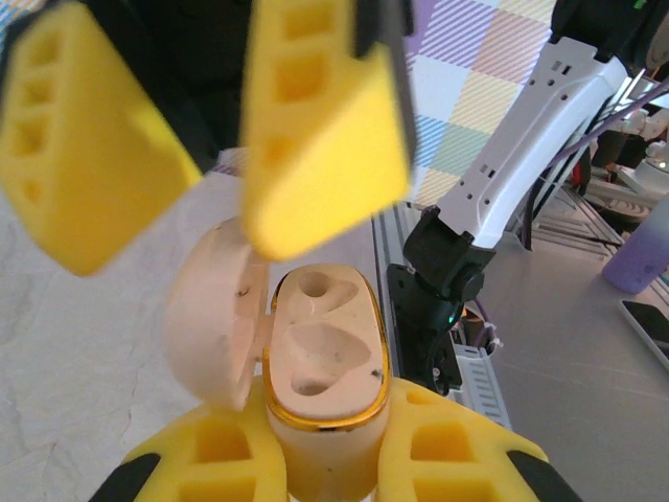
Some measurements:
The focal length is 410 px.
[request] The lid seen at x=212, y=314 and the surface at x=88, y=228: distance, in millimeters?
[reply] approx. 49 mm
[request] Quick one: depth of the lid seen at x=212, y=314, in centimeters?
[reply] approx. 6.1 cm
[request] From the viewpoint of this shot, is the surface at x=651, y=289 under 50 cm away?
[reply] nope
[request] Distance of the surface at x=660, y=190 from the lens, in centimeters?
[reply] approx. 120.4 cm
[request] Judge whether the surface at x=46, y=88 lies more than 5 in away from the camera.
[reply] nope
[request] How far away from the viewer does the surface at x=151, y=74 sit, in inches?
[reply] approx. 4.6 in
